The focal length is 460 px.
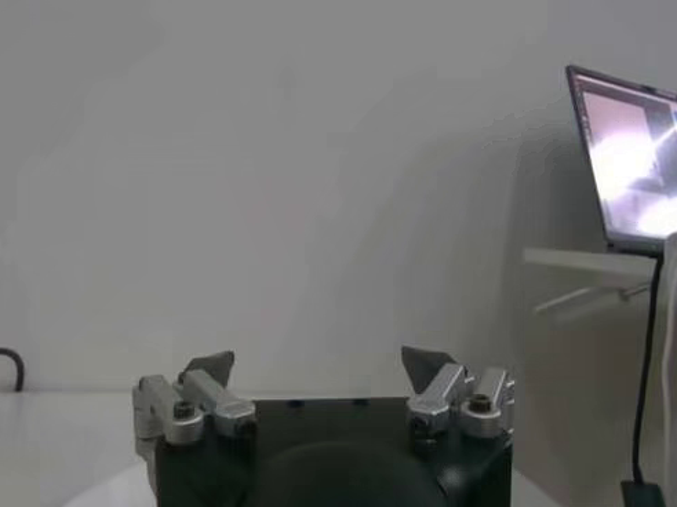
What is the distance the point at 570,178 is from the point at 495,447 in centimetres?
65.3

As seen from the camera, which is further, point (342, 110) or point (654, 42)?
point (654, 42)

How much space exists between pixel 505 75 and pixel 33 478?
71.2 cm

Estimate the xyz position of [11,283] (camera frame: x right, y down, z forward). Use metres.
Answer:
(-0.367, 0.033, 0.482)

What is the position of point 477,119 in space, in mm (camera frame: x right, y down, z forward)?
(192, -186, 646)

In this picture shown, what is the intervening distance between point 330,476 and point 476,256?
0.577 m

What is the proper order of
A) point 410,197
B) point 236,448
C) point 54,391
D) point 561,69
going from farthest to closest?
1. point 561,69
2. point 410,197
3. point 54,391
4. point 236,448

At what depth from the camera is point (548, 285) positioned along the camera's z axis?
697 millimetres

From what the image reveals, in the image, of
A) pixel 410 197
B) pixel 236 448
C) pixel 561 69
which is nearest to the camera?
pixel 236 448

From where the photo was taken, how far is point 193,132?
53.0 centimetres

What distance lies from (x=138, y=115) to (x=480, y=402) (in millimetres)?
496

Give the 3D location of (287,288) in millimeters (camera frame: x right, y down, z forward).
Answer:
(-66, 45, 580)

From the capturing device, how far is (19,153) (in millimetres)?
476

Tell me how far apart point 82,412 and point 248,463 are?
1.384ft

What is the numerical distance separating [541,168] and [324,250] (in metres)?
0.348

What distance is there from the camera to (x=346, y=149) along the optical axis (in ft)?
1.937

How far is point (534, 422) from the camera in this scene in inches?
27.77

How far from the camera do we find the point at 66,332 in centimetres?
50.3

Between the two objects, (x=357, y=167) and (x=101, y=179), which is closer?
(x=101, y=179)

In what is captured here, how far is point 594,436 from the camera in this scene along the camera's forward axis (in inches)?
29.14

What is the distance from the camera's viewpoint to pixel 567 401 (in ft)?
2.367

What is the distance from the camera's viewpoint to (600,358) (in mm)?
737
